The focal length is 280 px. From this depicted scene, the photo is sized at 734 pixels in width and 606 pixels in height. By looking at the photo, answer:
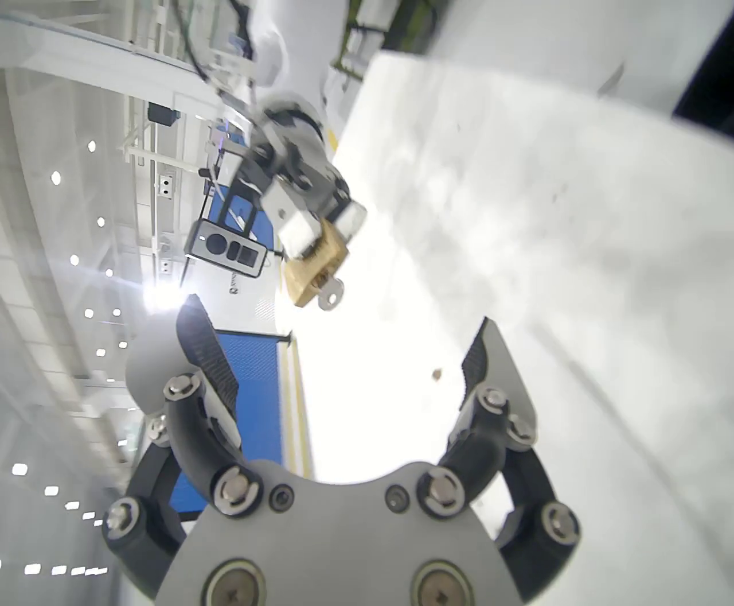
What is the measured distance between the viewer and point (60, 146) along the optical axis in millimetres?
3842

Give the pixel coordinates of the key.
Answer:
[328,295]

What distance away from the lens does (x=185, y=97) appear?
4119mm

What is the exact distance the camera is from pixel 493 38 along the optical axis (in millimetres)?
1069

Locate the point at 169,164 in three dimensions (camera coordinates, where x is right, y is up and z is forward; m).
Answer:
(-3.404, 2.701, 5.070)

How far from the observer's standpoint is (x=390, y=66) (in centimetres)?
45.6

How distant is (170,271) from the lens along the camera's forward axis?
5319mm

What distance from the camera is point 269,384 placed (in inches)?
94.17

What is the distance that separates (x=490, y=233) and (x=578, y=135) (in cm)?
9.0

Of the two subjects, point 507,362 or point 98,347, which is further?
point 98,347

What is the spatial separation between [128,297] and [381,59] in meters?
6.211

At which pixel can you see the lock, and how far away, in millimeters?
(316, 271), 165 millimeters

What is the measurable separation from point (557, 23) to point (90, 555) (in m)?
7.261

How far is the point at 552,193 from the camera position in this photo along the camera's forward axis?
0.196m

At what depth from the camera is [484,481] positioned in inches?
2.55

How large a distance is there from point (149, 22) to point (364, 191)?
19.009ft

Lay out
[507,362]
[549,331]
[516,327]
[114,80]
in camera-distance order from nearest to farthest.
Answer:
[507,362] < [549,331] < [516,327] < [114,80]

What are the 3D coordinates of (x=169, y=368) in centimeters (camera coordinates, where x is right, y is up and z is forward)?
(-5.2, -1.8, 7.8)

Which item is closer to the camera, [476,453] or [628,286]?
[476,453]
